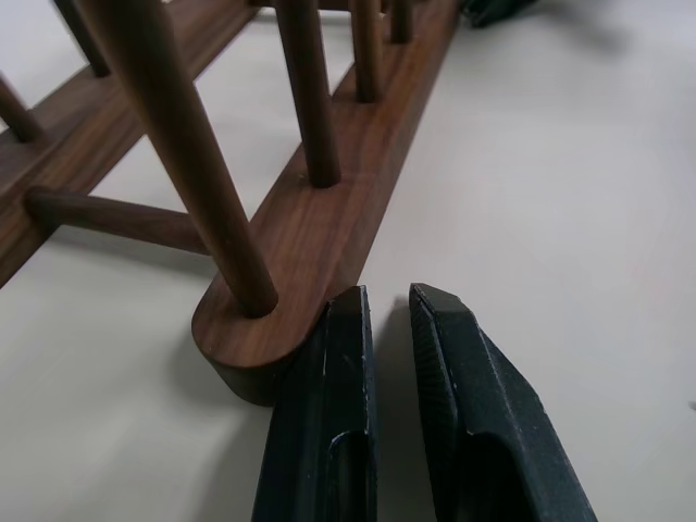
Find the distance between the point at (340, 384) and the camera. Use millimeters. About 65 mm from the camera.
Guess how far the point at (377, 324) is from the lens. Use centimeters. It's about 10.9 cm away.
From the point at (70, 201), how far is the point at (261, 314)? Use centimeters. Just about 8.3 cm.
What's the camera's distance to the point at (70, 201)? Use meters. It's roughly 0.126 m from the lens.
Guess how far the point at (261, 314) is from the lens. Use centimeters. That's 8.5 cm.
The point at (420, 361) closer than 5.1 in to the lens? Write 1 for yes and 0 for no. 1
